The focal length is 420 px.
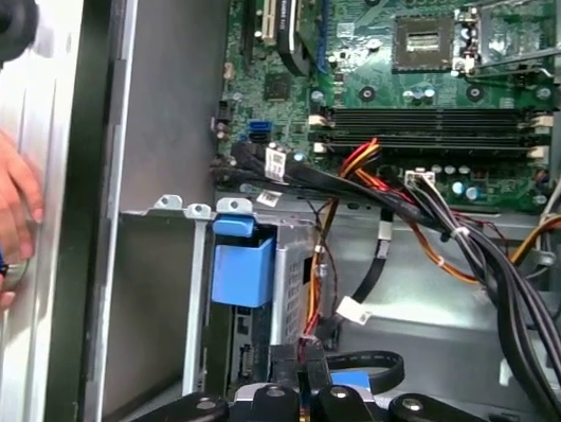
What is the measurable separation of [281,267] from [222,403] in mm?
93

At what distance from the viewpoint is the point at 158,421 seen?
0.323 ft

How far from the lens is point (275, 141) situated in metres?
0.33

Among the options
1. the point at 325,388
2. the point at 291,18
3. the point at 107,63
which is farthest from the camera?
the point at 291,18

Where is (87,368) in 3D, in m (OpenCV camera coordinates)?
(-0.090, 0.073, 0.194)

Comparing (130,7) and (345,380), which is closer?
(345,380)

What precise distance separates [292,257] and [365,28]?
199mm

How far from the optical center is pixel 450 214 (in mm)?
239

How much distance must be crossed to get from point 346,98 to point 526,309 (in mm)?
186

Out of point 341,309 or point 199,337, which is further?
point 341,309

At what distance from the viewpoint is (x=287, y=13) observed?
0.26m

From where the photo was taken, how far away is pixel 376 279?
272 millimetres

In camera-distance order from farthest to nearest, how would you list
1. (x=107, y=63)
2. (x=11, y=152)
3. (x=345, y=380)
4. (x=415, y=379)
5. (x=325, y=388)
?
(x=11, y=152) → (x=415, y=379) → (x=107, y=63) → (x=345, y=380) → (x=325, y=388)

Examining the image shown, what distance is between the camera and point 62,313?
0.19 metres

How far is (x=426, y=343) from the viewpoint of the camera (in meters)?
0.31

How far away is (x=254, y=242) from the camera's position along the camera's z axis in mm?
195

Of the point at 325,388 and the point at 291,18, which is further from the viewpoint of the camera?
the point at 291,18

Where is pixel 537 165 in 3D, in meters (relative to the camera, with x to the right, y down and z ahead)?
(0.172, -0.030, 0.281)

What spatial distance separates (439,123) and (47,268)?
382 millimetres

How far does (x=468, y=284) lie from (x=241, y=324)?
0.19 metres

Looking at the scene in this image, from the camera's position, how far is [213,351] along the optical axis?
0.20 metres

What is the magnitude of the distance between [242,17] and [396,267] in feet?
0.76

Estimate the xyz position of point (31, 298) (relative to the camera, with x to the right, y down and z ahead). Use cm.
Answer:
(-25.0, 8.8, 41.6)
